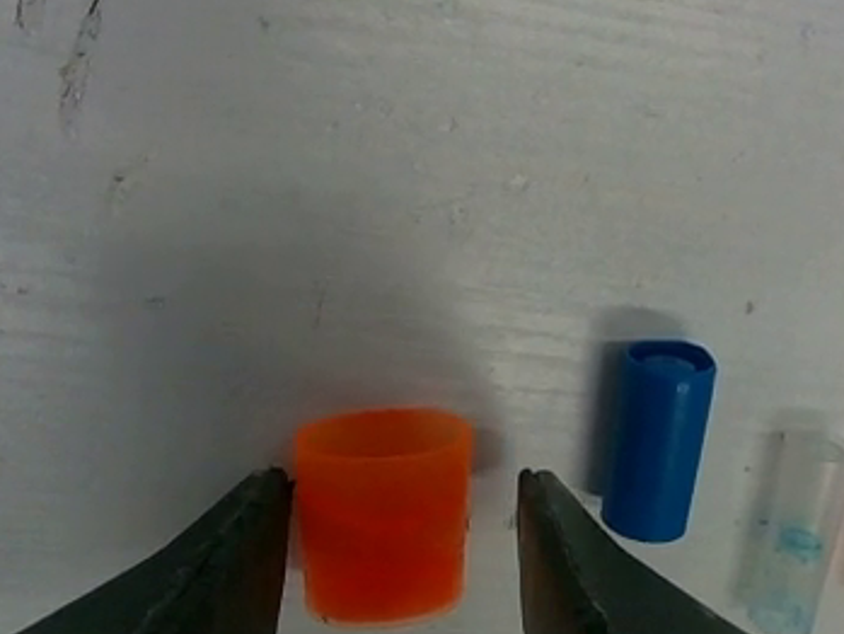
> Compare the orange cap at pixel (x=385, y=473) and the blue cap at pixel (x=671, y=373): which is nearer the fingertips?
the orange cap
